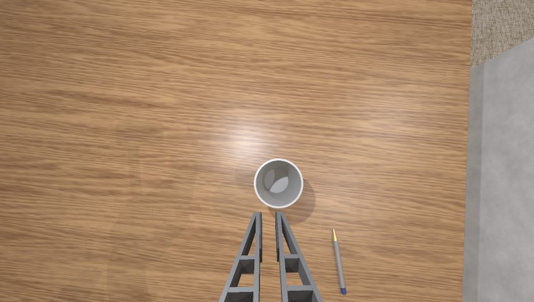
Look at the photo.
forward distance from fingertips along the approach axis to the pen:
176mm.
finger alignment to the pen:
Right: 136mm / down: 310mm.
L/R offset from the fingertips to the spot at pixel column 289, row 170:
Right: 41mm.
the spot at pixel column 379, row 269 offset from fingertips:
Right: 215mm / down: 325mm / forward: 175mm.
